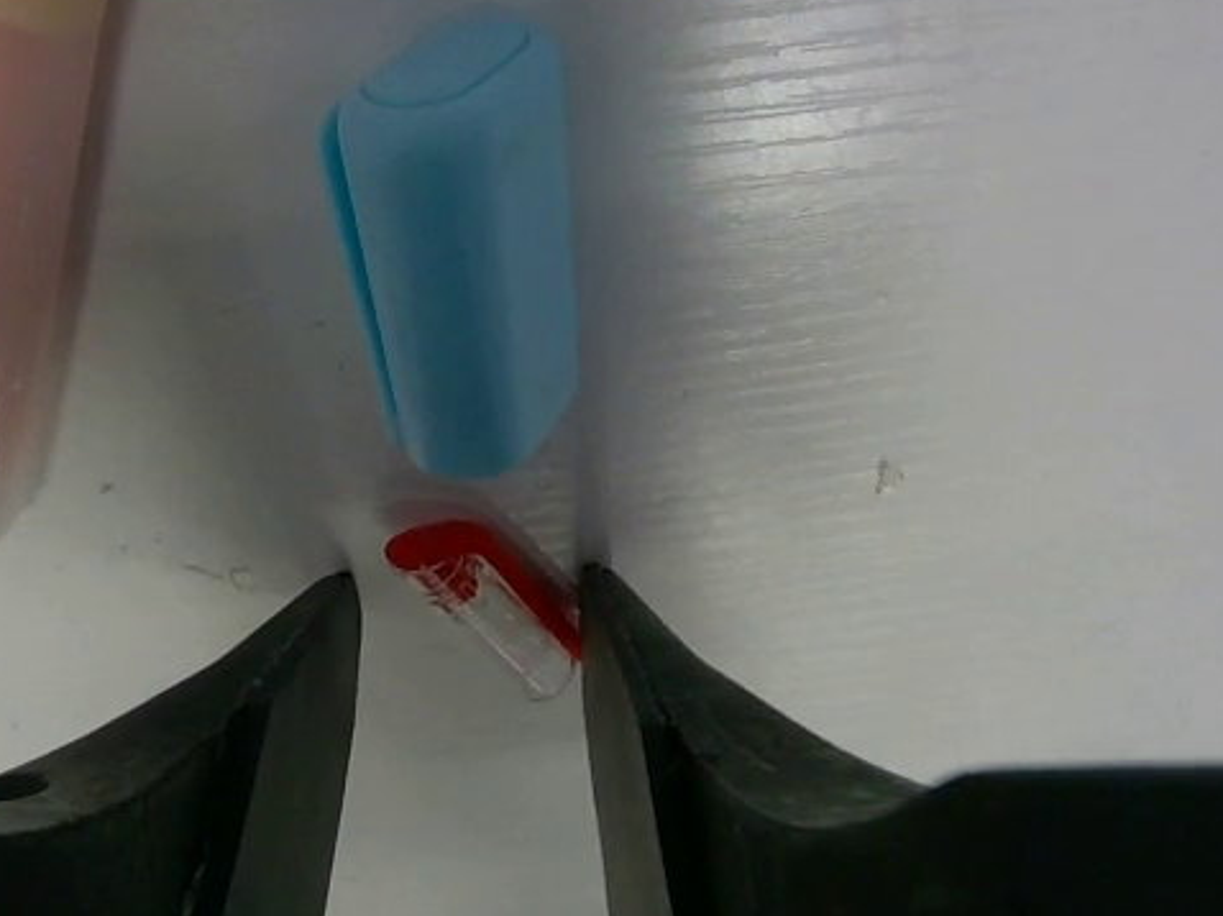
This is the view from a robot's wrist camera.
[request] Tell me how wide the blue cap is.
A. 1 centimetre B. 2 centimetres
[reply] B. 2 centimetres
[request] Length of the blue cap (longest side)?
A. 8 centimetres B. 4 centimetres
[reply] B. 4 centimetres
[request] Estimate the camera's range to the blue cap.
A. 12 centimetres B. 25 centimetres C. 18 centimetres D. 9 centimetres
[reply] D. 9 centimetres
